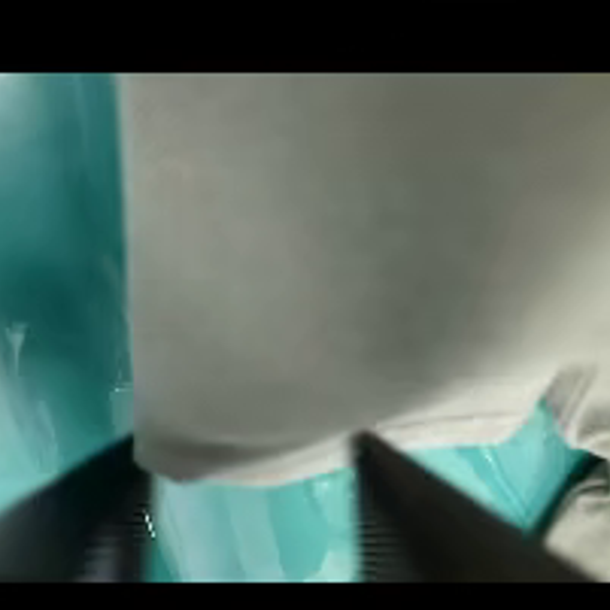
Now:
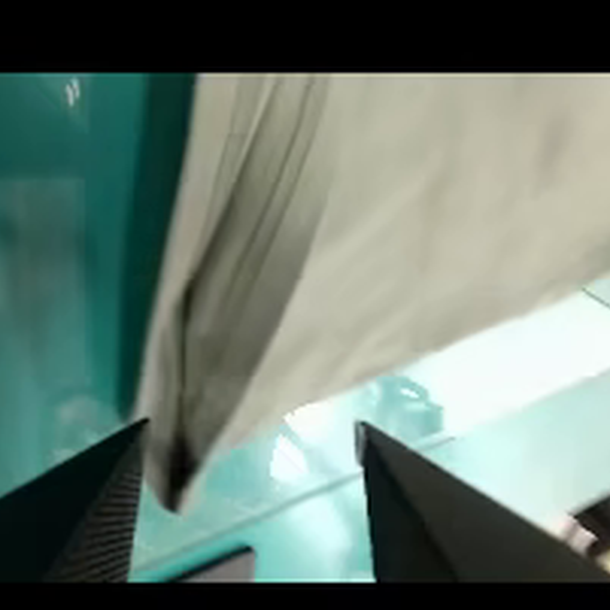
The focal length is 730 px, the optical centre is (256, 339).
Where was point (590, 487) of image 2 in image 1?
out of view
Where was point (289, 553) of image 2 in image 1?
out of view
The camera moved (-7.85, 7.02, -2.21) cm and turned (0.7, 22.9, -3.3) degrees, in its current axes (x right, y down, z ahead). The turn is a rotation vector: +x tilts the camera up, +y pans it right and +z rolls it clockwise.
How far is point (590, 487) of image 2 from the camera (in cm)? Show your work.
Match in image 1: out of view, so can't triangulate
Estimated depth ≈ 55.2 cm
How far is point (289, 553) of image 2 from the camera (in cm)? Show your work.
Match in image 1: out of view, so can't triangulate
Estimated depth ≈ 35.7 cm
